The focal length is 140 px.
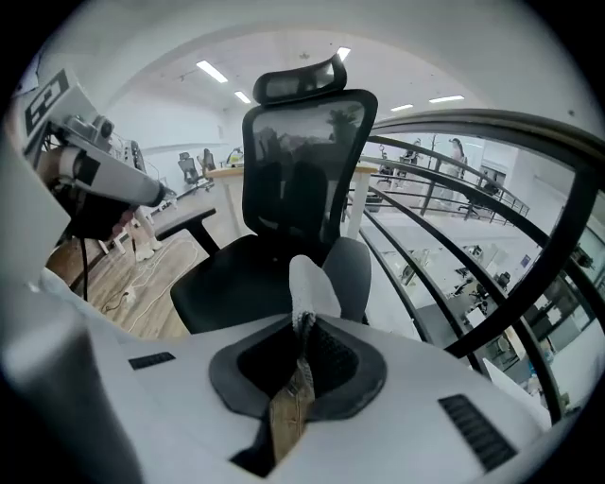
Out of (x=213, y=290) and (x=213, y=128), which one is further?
(x=213, y=128)

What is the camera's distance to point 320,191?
43.6cm

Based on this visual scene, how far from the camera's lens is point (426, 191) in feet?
5.029

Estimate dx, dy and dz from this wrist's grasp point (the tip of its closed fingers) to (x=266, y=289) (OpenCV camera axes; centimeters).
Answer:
(-11.2, 9.3, 32.3)

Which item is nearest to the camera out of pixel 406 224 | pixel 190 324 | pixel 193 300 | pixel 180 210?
pixel 190 324

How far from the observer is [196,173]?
10.375 feet

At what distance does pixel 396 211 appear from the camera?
1.802m

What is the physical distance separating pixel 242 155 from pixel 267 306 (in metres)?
0.919

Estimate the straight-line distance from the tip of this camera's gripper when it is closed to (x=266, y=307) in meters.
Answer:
0.319

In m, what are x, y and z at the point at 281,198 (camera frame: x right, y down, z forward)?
(-0.084, -0.166, 0.513)

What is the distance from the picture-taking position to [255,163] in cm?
51.1

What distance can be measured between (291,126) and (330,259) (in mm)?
468

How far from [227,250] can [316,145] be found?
0.531 metres

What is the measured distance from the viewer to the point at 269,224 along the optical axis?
23.06 inches

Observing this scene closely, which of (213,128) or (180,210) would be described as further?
(213,128)

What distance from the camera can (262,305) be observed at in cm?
38.3

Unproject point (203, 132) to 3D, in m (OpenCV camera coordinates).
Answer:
(-3.302, -3.660, 3.424)

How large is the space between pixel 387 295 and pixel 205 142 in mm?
6040

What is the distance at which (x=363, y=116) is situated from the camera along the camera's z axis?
303 mm

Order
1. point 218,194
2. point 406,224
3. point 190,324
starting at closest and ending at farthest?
point 190,324 < point 218,194 < point 406,224

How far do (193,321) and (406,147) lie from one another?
7.019 feet

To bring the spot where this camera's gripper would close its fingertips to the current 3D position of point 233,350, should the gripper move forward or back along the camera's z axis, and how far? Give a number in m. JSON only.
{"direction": "back", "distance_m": 0.053}

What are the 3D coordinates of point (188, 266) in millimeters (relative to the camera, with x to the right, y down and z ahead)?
(-1085, 213, 1123)

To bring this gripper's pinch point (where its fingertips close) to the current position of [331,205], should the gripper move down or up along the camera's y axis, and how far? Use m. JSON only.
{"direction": "up", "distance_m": 0.172}

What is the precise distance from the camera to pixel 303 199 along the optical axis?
474 mm

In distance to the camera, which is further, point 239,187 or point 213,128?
point 213,128

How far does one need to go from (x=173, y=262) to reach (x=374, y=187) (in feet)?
6.208
